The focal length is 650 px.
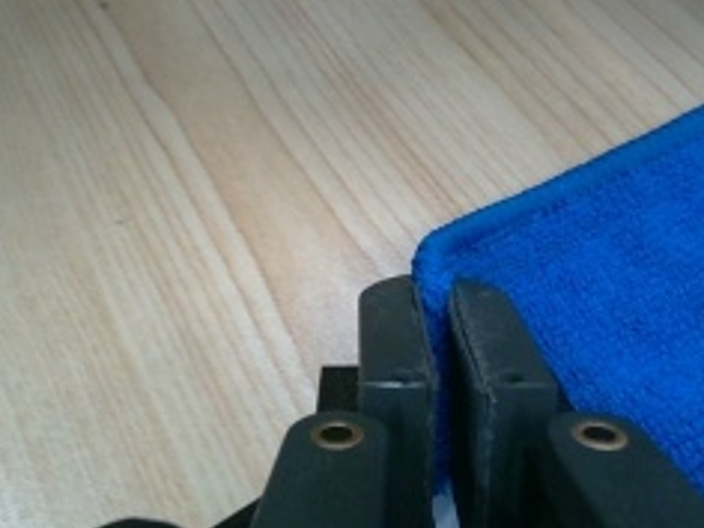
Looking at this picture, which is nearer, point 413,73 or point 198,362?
point 198,362

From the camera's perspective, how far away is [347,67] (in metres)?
0.15

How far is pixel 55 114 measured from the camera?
0.15 metres

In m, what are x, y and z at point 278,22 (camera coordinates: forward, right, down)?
(0.161, -0.018, -0.059)

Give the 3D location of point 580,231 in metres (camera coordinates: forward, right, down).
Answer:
(0.129, 0.046, -0.007)

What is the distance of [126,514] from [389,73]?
0.11m

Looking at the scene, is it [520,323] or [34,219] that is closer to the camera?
[520,323]

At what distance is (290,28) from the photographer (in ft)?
0.53

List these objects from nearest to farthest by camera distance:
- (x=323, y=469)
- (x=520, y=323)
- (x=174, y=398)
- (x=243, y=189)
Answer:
(x=323, y=469) < (x=520, y=323) < (x=174, y=398) < (x=243, y=189)

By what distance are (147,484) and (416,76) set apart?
10.4 centimetres

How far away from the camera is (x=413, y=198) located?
13.5 centimetres

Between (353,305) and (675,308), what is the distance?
0.06 m

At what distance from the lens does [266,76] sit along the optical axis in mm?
153

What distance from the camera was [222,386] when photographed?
0.12 meters

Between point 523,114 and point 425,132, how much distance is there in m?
0.02

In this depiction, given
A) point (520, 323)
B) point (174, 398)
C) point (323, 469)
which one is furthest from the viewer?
point (174, 398)

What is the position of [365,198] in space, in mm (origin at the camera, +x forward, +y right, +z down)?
(135, 3, -14)

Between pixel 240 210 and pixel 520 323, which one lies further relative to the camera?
pixel 240 210

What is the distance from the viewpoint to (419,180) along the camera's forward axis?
0.14 m

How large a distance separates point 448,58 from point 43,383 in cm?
11.1

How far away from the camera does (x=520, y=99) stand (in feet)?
0.48

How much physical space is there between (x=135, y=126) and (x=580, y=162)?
0.10 metres

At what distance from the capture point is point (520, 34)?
0.514 ft
